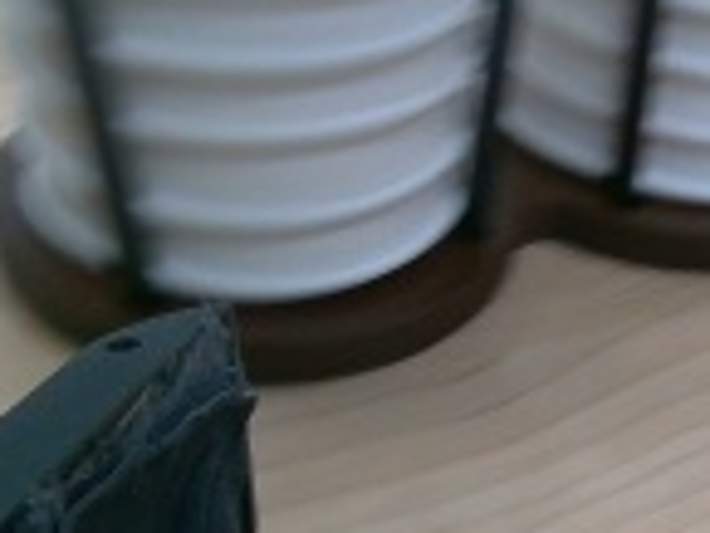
Prompt: What's the depth to the spot at pixel (x=119, y=418)? Tell me briefly.
Response: The spot at pixel (x=119, y=418) sits about 0.082 metres away.

Prompt: What distance separates the spot at pixel (x=653, y=134) from the spot at pixel (x=213, y=139)? Tell me briefly.
Response: Estimated: 0.096 metres.

Prompt: What's the z-distance of the spot at pixel (x=213, y=139) from the camera? Tell me briefly.
Response: It's 0.175 metres away.

